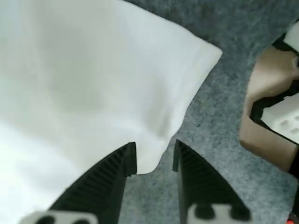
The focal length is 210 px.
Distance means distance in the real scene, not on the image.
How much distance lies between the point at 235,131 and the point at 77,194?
4.71 inches

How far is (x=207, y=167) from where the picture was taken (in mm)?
102

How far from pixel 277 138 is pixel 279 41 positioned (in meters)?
0.082

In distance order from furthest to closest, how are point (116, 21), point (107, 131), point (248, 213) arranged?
point (107, 131) > point (116, 21) > point (248, 213)

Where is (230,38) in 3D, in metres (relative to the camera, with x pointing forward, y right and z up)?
(0.114, 0.045, 0.038)

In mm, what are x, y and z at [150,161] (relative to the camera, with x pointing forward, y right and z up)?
(174, 5, -42)

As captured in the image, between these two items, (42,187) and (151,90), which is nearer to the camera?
(151,90)

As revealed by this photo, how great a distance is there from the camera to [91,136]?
15.9 centimetres

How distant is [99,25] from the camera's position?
0.370 feet

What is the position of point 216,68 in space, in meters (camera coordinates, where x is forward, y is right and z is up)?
(0.125, 0.042, 0.025)

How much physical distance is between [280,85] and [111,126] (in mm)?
114

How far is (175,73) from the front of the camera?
0.423 ft

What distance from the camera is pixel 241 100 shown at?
5.54 inches

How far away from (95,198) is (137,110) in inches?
2.79

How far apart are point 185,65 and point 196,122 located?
0.148 feet

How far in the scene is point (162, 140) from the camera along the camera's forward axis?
160mm

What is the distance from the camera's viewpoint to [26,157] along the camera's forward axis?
0.559ft

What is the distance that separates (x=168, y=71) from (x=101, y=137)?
0.235 feet

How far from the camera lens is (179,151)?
0.384ft

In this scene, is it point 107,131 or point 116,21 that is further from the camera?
point 107,131

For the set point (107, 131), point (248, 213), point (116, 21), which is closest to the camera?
point (248, 213)

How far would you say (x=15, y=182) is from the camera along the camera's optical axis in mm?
189

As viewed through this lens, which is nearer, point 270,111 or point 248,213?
point 248,213
